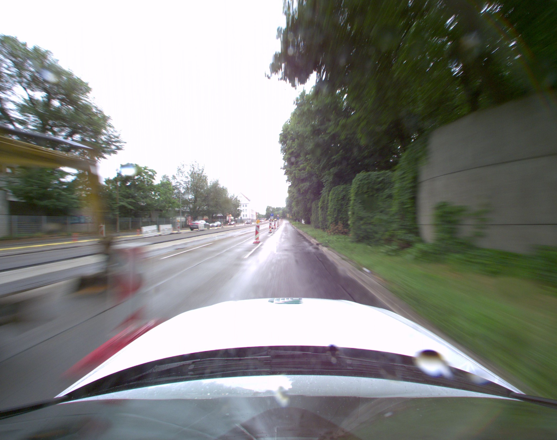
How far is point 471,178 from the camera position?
5.68 m

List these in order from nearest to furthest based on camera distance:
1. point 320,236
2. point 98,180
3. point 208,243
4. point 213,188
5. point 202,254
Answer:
point 98,180 < point 202,254 < point 208,243 < point 320,236 < point 213,188

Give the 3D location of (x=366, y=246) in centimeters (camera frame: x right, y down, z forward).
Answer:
(397, 128, 989)

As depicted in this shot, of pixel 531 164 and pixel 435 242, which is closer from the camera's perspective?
pixel 531 164

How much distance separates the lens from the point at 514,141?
197 inches

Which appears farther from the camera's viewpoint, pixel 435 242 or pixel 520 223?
pixel 435 242

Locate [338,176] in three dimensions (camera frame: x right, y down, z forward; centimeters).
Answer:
(516, -387, 1919)

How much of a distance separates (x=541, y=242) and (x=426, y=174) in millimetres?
3229

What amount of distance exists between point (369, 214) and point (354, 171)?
379 inches

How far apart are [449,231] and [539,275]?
2274mm

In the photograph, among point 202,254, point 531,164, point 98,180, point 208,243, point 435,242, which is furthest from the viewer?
point 208,243

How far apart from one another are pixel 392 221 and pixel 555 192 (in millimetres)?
4379

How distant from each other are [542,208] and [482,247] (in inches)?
54.2

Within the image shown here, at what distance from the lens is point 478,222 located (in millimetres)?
5528

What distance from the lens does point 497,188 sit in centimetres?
525

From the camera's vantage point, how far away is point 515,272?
4.24 metres

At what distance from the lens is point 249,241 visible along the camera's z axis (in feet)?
50.2

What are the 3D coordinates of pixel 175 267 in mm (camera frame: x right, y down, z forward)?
(-1491, 674, 2901)

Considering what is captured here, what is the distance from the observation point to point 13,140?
2.82 meters

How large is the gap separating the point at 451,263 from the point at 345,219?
1220cm

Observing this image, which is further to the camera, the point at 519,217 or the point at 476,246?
the point at 476,246

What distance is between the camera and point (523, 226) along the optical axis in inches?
194

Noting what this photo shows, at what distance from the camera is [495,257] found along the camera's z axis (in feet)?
16.0
